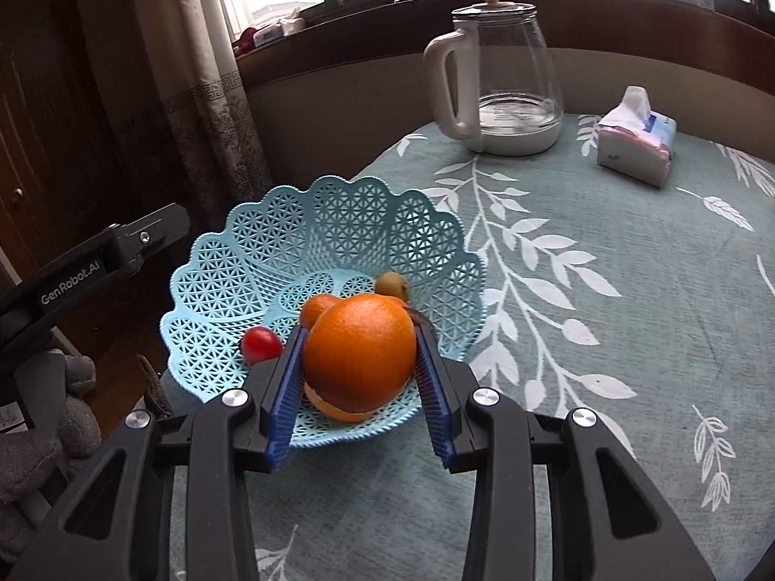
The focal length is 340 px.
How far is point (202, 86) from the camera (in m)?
0.767
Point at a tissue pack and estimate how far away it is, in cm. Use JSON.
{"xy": [634, 140], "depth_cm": 26.2}
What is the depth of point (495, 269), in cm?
25.1
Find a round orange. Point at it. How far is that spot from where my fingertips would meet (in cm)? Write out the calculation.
Where the fingertips would meet: pixel (362, 340), depth: about 12.9 cm
Round orange: pixel (358, 351), depth: about 9.7 cm
Ahead = object depth - fingertip depth = 9.7 - 12.9 = -3.2 cm
Right of the fingertips: about -0.2 cm
Down from the fingertips: about -0.6 cm
Distance = sqrt(ahead^2 + right^2 + down^2) = sqrt((-3.2)^2 + (-0.2)^2 + (-0.6)^2) = 3.3 cm
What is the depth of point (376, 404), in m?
0.099
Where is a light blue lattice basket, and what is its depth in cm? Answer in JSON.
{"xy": [291, 245], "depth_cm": 29.1}
